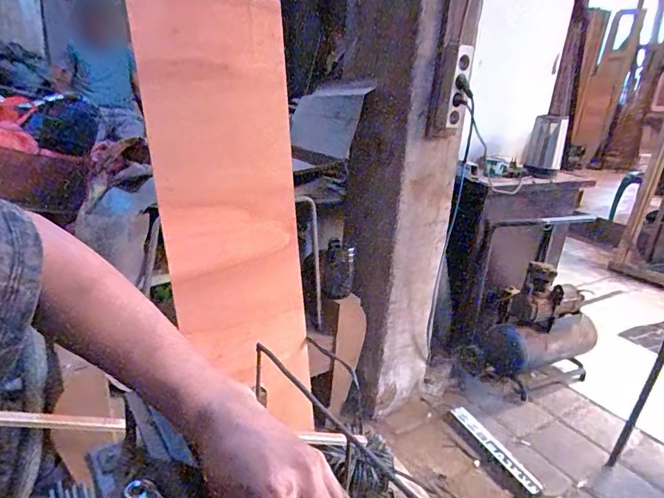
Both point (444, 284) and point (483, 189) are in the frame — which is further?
point (444, 284)

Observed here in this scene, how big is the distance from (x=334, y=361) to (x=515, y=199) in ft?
3.194

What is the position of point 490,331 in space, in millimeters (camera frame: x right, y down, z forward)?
(648, 338, 1811)

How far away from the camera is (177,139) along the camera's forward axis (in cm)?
99.3

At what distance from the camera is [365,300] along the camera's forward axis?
1.418 metres

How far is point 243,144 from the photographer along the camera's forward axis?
106.2 centimetres

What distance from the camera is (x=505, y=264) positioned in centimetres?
186.8

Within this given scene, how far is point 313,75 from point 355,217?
0.473m

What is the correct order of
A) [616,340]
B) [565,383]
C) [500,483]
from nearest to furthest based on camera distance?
[500,483], [565,383], [616,340]

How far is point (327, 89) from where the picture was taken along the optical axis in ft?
4.521

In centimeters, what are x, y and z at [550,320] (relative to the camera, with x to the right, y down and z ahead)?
(82.4, 26.8, 167.3)

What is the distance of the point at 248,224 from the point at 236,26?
43.7cm

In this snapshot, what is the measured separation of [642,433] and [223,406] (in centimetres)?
174.4

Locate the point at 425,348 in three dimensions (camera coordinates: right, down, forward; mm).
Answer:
(314, 334, 1491)

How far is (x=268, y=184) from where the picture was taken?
1110 mm

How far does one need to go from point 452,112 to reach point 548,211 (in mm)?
870

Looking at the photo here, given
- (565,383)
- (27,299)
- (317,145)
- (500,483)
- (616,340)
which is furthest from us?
(616,340)

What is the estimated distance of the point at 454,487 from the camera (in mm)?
1285

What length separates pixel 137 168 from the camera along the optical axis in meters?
1.284

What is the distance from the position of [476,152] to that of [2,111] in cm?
138.5

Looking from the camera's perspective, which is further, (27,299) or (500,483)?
(500,483)

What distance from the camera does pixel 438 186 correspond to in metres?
1.333

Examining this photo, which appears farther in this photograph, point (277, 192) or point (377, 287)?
point (377, 287)
